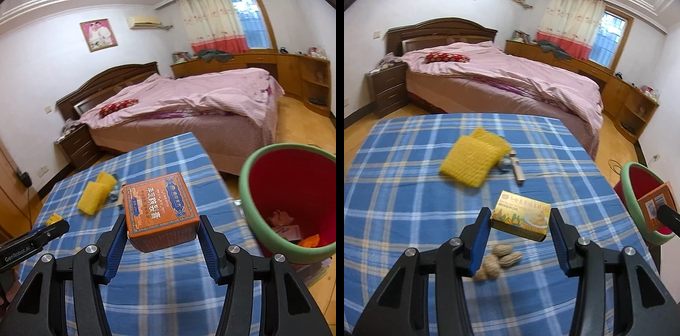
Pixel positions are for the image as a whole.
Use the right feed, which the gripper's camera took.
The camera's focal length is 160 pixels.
| 3D dist the spot at 428,207 to the blue checked tablecloth at 394,196 | 6.5 centimeters. |
| 3D dist the orange box at 650,209 to the yellow mung bean cake box at 521,219 | 14.6 centimeters. |
| 3D dist the yellow knitted cloth at 474,160 to the spot at 585,210 | 20.1 centimeters. |
